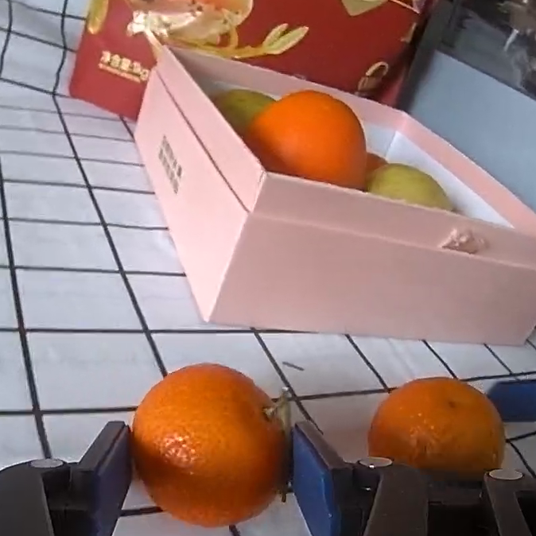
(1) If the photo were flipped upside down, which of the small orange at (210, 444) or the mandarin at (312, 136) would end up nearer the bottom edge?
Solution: The mandarin
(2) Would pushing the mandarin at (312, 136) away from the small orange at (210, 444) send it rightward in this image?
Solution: Yes
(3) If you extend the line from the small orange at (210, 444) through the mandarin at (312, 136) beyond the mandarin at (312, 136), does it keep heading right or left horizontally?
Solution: Right
